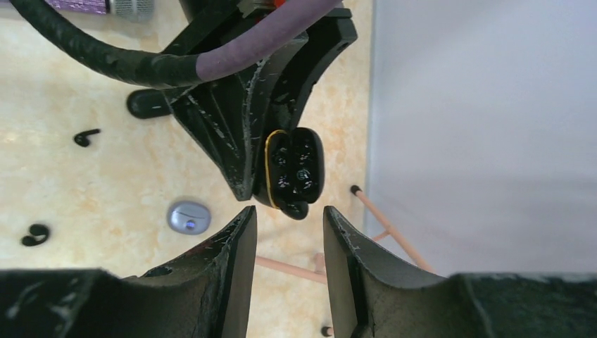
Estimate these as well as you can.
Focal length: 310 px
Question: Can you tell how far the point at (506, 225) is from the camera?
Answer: ~51.3 centimetres

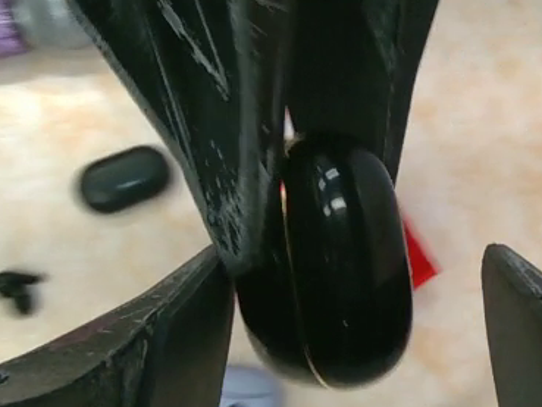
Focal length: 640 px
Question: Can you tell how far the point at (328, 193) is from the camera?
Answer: ~12.7 centimetres

